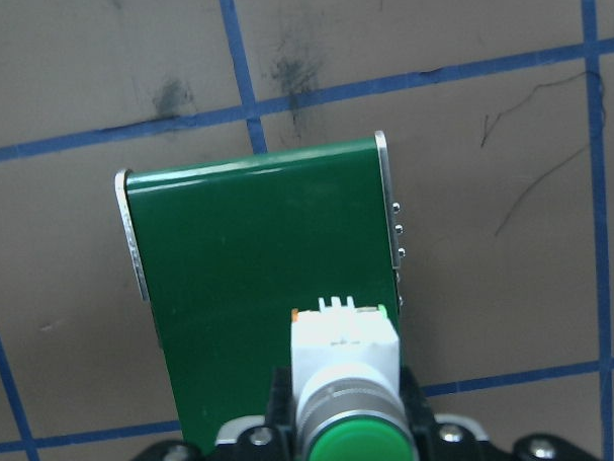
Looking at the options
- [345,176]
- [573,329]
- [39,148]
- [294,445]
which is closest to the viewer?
[294,445]

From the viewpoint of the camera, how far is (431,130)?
1.103ft

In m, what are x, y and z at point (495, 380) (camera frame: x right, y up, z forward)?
(0.152, -0.121, 0.378)

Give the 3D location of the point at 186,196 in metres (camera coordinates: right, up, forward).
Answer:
(-0.071, 0.020, 0.276)

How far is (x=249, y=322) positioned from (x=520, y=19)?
27.4 centimetres

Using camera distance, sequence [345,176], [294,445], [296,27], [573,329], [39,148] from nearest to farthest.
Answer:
1. [294,445]
2. [345,176]
3. [296,27]
4. [39,148]
5. [573,329]

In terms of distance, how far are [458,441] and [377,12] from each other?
28.9 cm

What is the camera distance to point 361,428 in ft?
0.379

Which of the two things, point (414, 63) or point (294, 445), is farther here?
point (414, 63)

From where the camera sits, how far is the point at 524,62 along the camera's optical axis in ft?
1.065

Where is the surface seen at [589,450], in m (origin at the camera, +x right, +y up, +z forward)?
(0.236, -0.184, 0.391)

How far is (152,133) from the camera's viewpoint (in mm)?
339

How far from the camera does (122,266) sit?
0.362m

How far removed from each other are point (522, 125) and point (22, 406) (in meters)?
0.454

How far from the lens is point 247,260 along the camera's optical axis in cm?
28.5

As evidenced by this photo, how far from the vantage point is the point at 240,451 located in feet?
0.352

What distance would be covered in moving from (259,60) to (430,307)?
0.737 feet

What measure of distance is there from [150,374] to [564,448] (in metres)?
0.341

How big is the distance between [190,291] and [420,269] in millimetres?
173

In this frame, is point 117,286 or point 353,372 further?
point 117,286

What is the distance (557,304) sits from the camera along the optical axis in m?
0.363

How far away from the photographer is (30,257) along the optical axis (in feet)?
1.185
